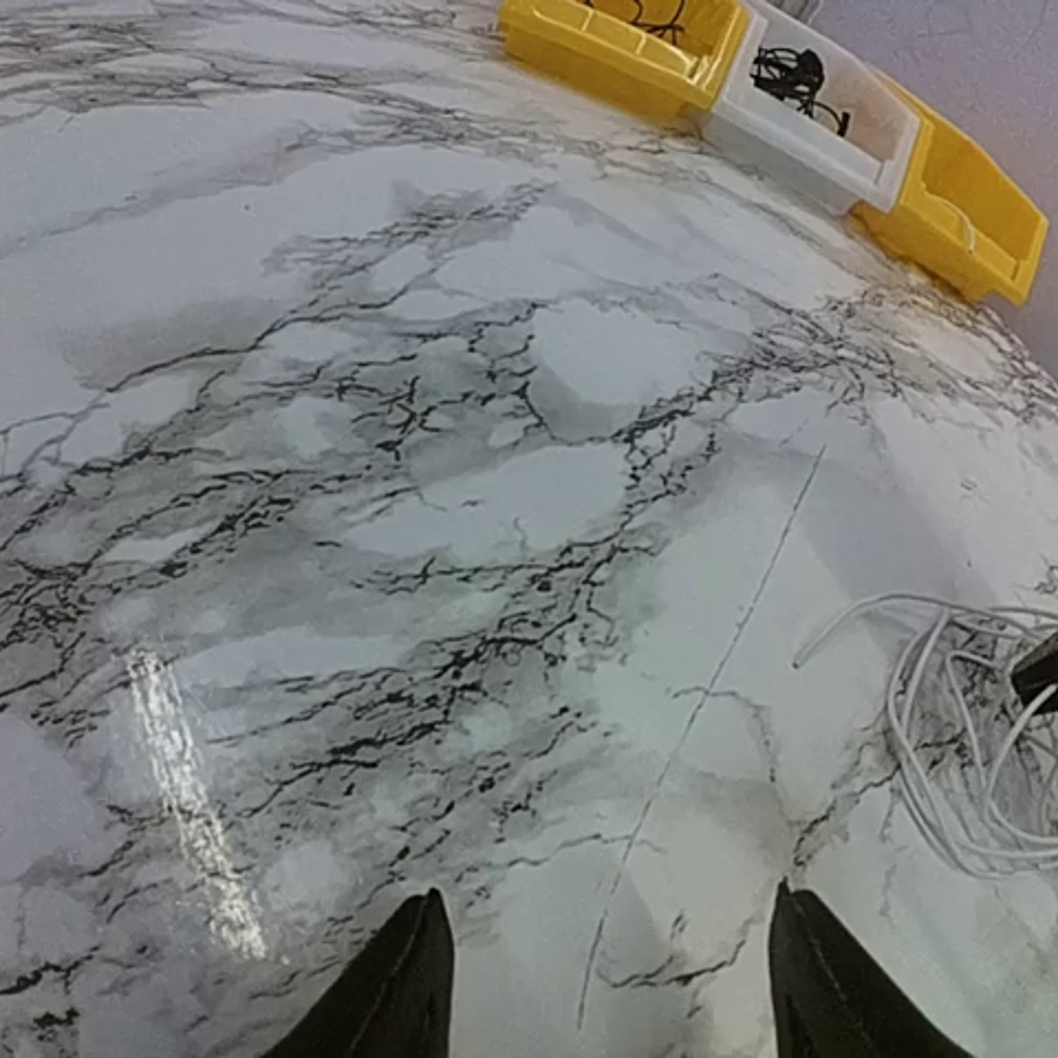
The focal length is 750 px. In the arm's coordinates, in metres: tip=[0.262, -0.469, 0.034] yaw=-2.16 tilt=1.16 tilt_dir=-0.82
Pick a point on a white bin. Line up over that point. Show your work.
White bin: at (759, 131)
Spot straight below the gripper: (548, 949)
Error right in the picture: about 0.087 m
Error up in the picture: about 0.370 m
Picture right, in the arm's axes = (cos(yaw), sin(yaw)) = (cos(-2.16), sin(-2.16)) = (-0.556, -0.831)
Picture up, in the arm's axes = (-sin(yaw), cos(yaw)) = (0.831, -0.556)
Move = error right * picture right + error up * picture up = 0.087 * (-0.556, -0.831) + 0.370 * (0.831, -0.556) = (0.259, -0.278) m
Goal = tip + move = (0.262, -0.469) + (0.259, -0.278) = (0.521, -0.747) m
Distance to move = sqrt(0.259^2 + (-0.278)^2) = 0.380 m
Lined up already (within 0.02 m)? 0.380 >= 0.02, so no
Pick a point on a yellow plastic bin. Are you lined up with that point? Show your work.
Yellow plastic bin: at (662, 76)
Spot straight below the gripper: (548, 949)
Error right in the picture: about 0.027 m
Error up in the picture: about 0.373 m
Picture right, in the arm's axes = (cos(yaw), sin(yaw)) = (cos(-2.16), sin(-2.16)) = (-0.556, -0.831)
Picture up, in the arm's axes = (-sin(yaw), cos(yaw)) = (0.831, -0.556)
Move = error right * picture right + error up * picture up = 0.027 * (-0.556, -0.831) + 0.373 * (0.831, -0.556) = (0.295, -0.230) m
Goal = tip + move = (0.262, -0.469) + (0.295, -0.230) = (0.557, -0.699) m
Distance to move = sqrt(0.295^2 + (-0.230)^2) = 0.374 m
Lined up (within 0.02 m)? 0.374 >= 0.02, so no
